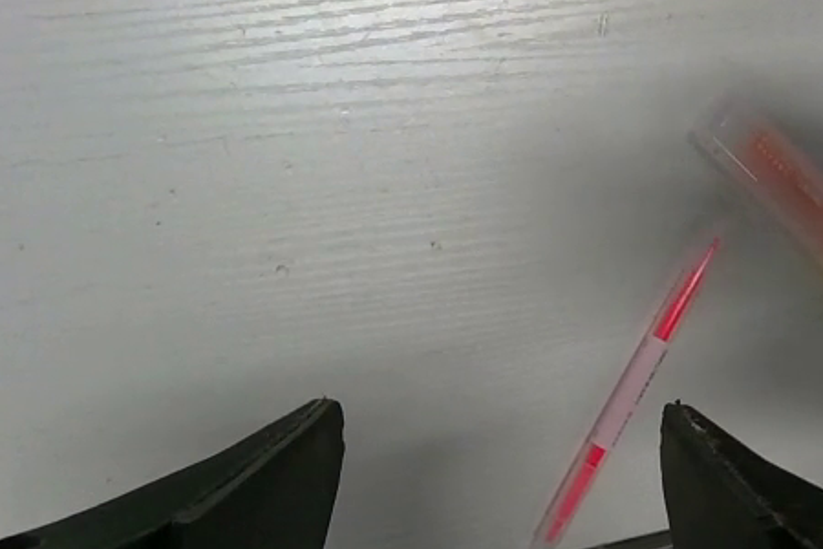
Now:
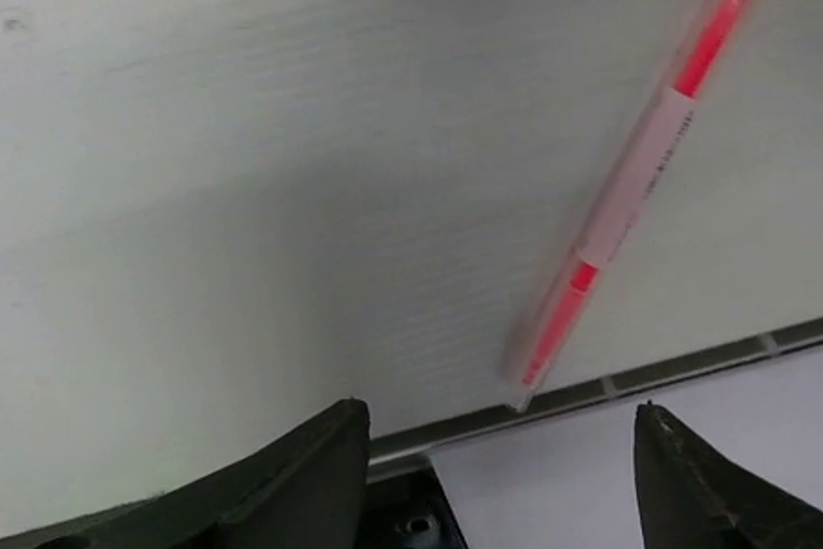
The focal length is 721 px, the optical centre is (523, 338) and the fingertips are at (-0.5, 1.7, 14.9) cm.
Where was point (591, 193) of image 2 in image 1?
[601, 401]
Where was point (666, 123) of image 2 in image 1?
[650, 356]
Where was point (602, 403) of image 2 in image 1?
out of view
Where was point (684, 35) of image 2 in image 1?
[659, 307]
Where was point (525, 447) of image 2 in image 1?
out of view
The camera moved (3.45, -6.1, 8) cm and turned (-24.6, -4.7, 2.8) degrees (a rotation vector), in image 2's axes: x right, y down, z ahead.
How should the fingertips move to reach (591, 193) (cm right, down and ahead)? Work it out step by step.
In image 1: (601, 401)
Lens distortion: small
With the camera's turn undone = (601, 401) rotated by (24.6, 4.7, -2.8) degrees = (664, 74)
Parallax in y = 74 - 193 = -119 px
Pixels from centre = 74 - 338 = -264 px
Depth = (focal length * move down - pixels from centre * move ahead) / parallax = (721 * (-6.1) - (-264) * 8) / (-119) = (-4398.1 - (-2112)) / (-119) = -2286.1 / (-119) = 19.2 cm
Right of the camera = (x - centre x) * depth / focal length = (591 - 523) * 19.2 / 721 = 1.8 cm
Down from the camera = (y - centre y) * depth / focal length = (193 - 338) * 19.2 / 721 = -3.9 cm
From the fingertips = (right, down, depth) - fingertips = (1.8, -3.9, 19.2) - (-0.5, 1.7, 14.9) = (2.3, -5.6, 4.3) cm
Between the fingers? no
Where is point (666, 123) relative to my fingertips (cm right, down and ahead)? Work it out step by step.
In image 1: (650, 356)
Lens distortion: small
With the camera's turn undone = (650, 356) rotated by (24.6, 4.7, -2.8) degrees = (720, 18)
Parallax in y = 18 - 123 = -105 px
Pixels from centre = 18 - 338 = -320 px
Depth = (focal length * move down - pixels from centre * move ahead) / parallax = (721 * (-6.1) - (-320) * 8) / (-105) = (-4398.1 - (-2560)) / (-105) = -1838.1 / (-105) = 17.5 cm
Right of the camera = (x - centre x) * depth / focal length = (666 - 523) * 17.5 / 721 = 3.5 cm
Down from the camera = (y - centre y) * depth / focal length = (123 - 338) * 17.5 / 721 = -5.2 cm
From the fingertips = (right, down, depth) - fingertips = (3.5, -5.2, 17.5) - (-0.5, 1.7, 14.9) = (4.0, -6.9, 2.6) cm
Between the fingers? no
